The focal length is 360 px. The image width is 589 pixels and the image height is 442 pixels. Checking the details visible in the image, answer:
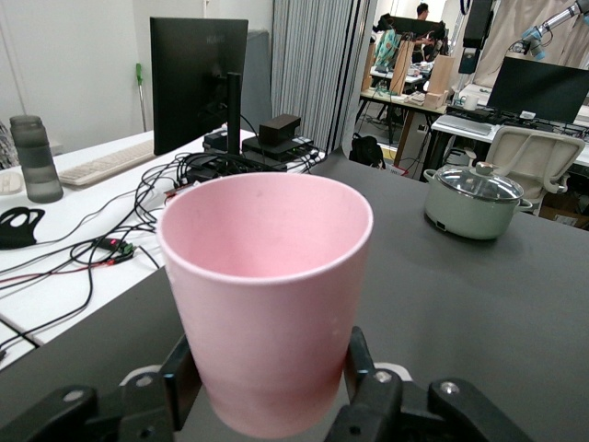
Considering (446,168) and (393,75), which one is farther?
(393,75)

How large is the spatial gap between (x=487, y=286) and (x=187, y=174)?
0.88 m

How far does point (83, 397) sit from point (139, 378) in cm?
1.6

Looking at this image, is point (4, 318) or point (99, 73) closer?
point (4, 318)

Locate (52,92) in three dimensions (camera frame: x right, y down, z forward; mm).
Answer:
(-1412, -764, 2039)

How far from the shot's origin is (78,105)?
219.4 cm

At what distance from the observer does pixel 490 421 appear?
0.297 ft

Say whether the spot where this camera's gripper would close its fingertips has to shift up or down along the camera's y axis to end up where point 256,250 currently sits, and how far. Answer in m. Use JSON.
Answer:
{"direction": "up", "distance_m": 0.051}

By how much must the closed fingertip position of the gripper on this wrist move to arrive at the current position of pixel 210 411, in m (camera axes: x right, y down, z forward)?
(-0.115, 0.205, 0.345)

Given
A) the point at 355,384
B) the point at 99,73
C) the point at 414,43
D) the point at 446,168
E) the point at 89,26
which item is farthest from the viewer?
the point at 414,43

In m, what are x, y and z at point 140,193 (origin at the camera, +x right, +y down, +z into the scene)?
(-0.453, -0.090, 1.025)

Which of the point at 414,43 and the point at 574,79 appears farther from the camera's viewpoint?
the point at 414,43

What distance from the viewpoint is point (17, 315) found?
617mm

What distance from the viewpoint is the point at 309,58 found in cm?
239.9

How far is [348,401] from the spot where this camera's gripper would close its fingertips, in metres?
0.44

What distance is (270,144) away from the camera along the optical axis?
52.67 inches

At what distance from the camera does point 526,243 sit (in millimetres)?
1038

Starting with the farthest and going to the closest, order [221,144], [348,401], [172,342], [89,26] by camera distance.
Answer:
[89,26]
[221,144]
[172,342]
[348,401]

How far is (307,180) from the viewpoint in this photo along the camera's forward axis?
5.58 inches

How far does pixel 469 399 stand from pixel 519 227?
1.21 m

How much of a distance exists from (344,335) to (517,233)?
1175 mm

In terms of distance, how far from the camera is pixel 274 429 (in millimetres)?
128

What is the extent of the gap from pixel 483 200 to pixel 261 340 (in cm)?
98.0

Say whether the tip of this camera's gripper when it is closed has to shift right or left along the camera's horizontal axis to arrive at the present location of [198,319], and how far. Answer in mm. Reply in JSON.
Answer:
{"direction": "left", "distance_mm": 18}

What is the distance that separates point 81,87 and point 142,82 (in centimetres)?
46.0

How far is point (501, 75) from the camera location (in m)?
2.28

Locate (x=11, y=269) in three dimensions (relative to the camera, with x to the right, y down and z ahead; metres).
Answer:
(-0.575, 0.089, 0.710)
